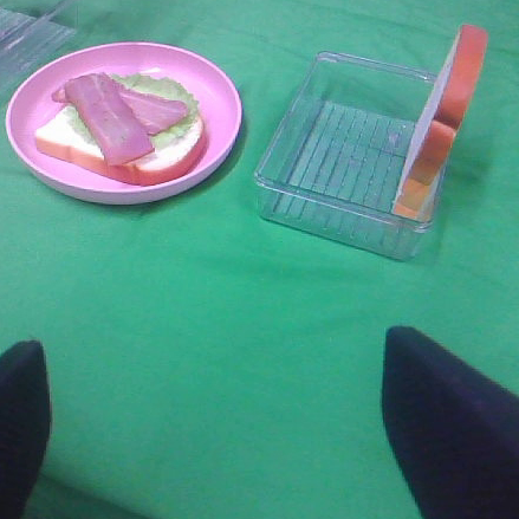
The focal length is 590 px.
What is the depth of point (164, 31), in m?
0.66
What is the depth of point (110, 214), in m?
0.48
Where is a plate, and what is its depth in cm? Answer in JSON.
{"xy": [32, 106], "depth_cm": 54.0}
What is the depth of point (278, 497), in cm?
33.8
